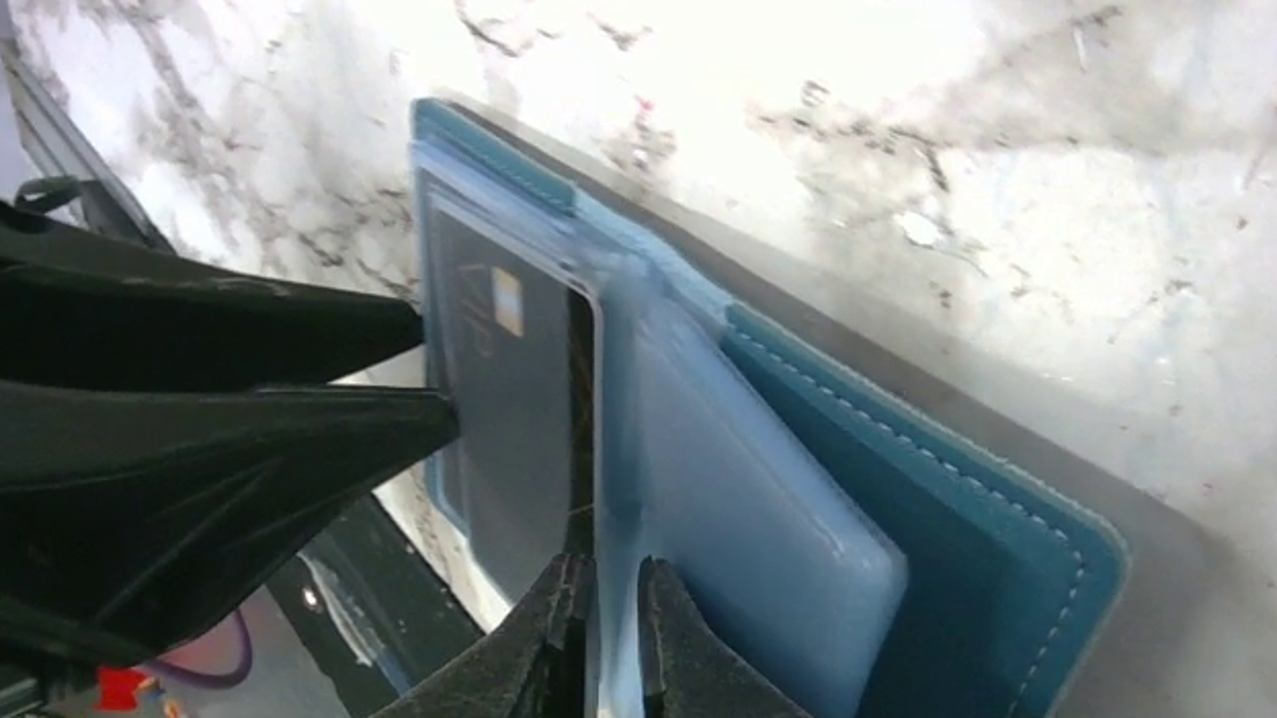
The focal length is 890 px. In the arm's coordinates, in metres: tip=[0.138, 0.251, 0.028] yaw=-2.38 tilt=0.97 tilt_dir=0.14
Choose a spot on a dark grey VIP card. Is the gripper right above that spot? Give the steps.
Dark grey VIP card: pixel (513, 321)
Going straight down, the gripper lands at: (693, 543)
Gap right in the image ~ -0.028 m
Gap up in the image ~ 0.038 m
Image right, in the arm's axes = (cos(yaw), sin(yaw)) = (cos(-2.38), sin(-2.38)) = (-0.724, -0.690)
Image up, in the arm's axes = (-sin(yaw), cos(yaw)) = (0.690, -0.724)
Move = gap right * image right + gap up * image up = -0.028 * (-0.724, -0.690) + 0.038 * (0.690, -0.724) = (0.046, -0.008) m
Goal = tip + move = (0.138, 0.251) + (0.046, -0.008) = (0.184, 0.243) m
Length of the move = sqrt(0.046**2 + (-0.008)**2) = 0.047 m
Lined up (within 0.02 m)? 0.047 >= 0.02, so no
